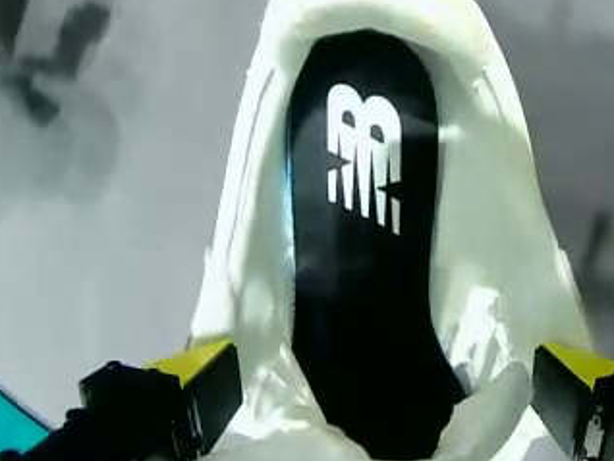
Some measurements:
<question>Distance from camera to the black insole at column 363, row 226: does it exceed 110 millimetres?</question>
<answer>Yes</answer>
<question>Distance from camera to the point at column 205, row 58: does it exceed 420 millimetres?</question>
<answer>No</answer>
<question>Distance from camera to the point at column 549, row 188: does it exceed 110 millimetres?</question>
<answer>Yes</answer>
